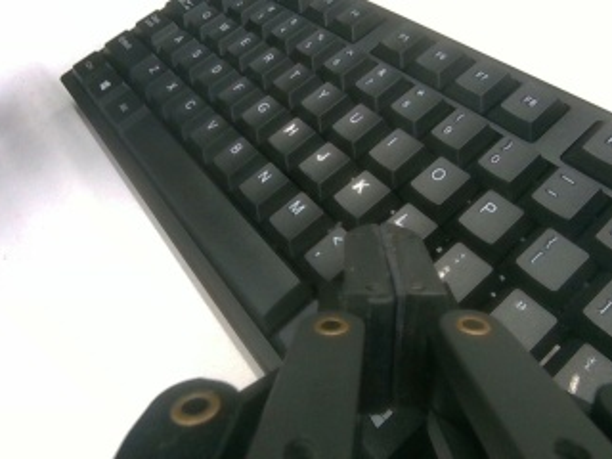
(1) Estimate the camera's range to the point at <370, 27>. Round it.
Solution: around 17 cm
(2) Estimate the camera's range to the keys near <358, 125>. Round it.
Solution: around 14 cm
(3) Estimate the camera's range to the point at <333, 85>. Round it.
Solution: around 16 cm
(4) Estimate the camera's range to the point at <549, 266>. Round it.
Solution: around 10 cm
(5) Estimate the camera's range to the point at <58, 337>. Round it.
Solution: around 16 cm
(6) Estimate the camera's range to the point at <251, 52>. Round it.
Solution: around 18 cm
